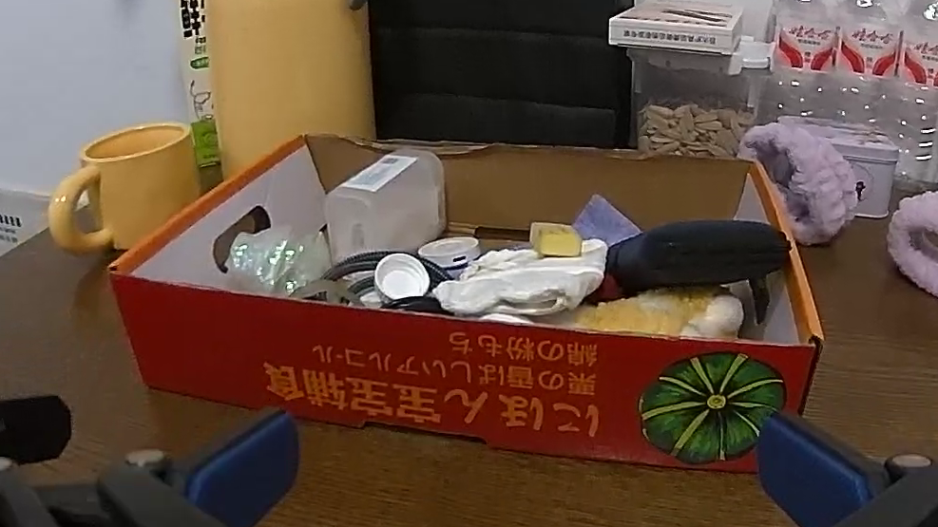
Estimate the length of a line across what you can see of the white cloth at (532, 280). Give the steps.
Physical size: about 7.7 cm
Opposite edges: (433, 292), (602, 273)
Size in the image = sqrt((602 - 433)^2 + (292 - 273)^2) = 170 px
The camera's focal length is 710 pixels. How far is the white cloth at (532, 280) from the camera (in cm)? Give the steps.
Distance = focal length * physical size / size in the image = 710 * 7.7 / 170 = 32.2 cm
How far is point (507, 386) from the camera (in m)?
0.285
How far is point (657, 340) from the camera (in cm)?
26.1
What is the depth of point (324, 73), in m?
0.527
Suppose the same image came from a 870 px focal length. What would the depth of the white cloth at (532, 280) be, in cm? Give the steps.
Distance = focal length * physical size / size in the image = 870 * 7.7 / 170 = 39.4 cm
